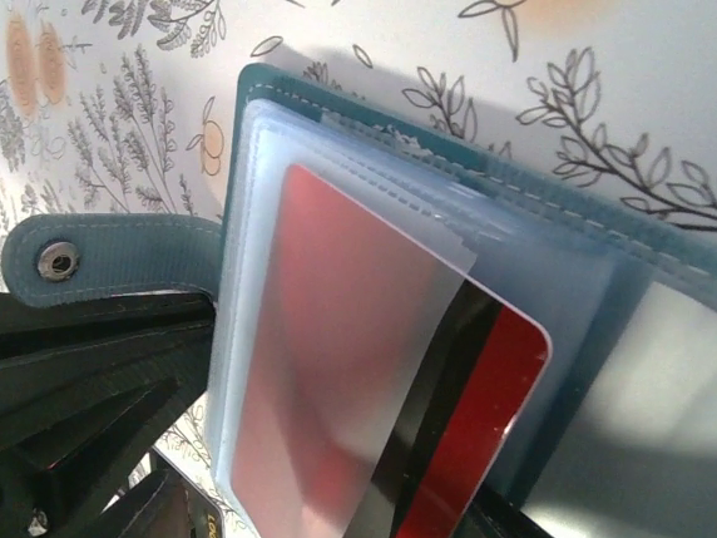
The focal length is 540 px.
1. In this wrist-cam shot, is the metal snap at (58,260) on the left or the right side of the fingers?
Left.
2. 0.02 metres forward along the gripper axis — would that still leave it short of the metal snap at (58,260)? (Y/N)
Y.
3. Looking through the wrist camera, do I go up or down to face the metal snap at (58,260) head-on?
Up.
